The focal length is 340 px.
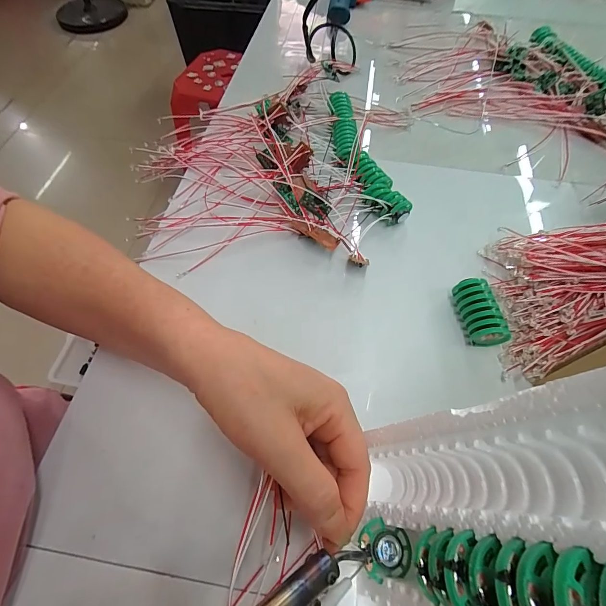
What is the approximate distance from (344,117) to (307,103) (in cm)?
6.3

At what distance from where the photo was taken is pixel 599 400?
0.092m

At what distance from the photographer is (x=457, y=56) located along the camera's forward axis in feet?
1.564

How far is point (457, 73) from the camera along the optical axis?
18.33 inches

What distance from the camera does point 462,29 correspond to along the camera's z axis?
50.9 centimetres

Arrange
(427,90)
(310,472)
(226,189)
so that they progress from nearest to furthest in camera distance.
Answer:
1. (310,472)
2. (226,189)
3. (427,90)

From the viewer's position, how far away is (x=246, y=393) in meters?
0.171

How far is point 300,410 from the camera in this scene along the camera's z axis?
0.591ft

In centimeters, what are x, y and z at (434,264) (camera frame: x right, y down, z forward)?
(12.3, -3.6, 32.0)

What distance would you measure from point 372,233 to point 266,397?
21.9 cm

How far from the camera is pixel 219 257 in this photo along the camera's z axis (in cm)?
31.8

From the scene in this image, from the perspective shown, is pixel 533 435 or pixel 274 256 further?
pixel 274 256

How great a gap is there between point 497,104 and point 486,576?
1.622 feet

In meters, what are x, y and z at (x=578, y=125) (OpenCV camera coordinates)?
(0.322, -0.207, 0.401)

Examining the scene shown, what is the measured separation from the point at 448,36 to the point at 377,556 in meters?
0.629

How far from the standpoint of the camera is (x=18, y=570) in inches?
7.96

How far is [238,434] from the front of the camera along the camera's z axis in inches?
6.55

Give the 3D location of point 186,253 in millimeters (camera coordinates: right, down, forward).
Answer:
(-107, -45, 316)

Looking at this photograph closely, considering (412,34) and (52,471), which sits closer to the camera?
(52,471)

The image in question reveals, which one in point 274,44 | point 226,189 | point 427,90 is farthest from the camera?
point 274,44

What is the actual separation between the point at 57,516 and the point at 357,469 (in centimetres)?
19.3

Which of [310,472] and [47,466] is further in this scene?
[47,466]

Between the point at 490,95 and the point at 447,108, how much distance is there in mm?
57
